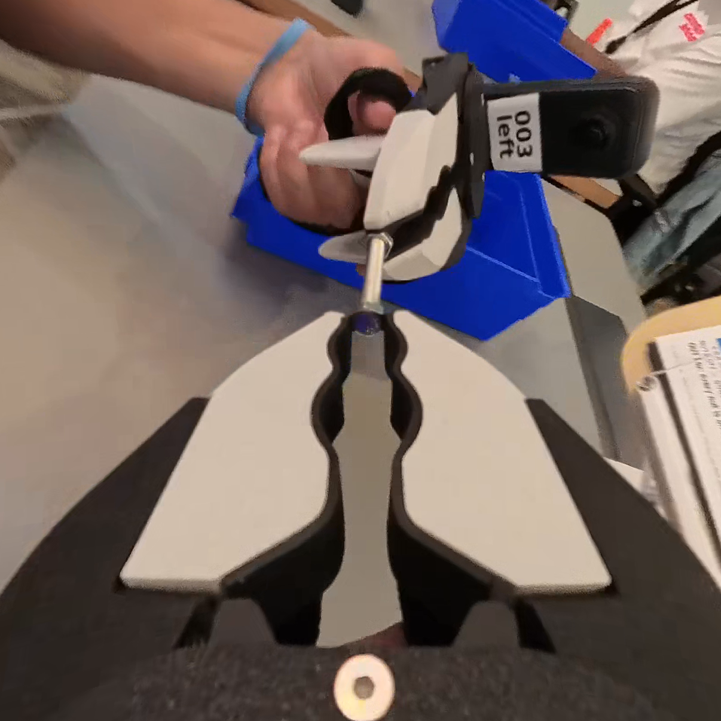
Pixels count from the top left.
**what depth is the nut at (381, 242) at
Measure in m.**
It's about 0.164m away.

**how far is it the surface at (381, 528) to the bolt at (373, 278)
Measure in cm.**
It comes to 24.2cm.

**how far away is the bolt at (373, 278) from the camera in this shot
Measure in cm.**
About 15.0cm.

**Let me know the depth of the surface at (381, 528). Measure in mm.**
Roughly 343mm from the viewpoint.

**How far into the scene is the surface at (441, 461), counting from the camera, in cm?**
Depth: 8.1cm.

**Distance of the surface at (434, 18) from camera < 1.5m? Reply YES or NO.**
YES

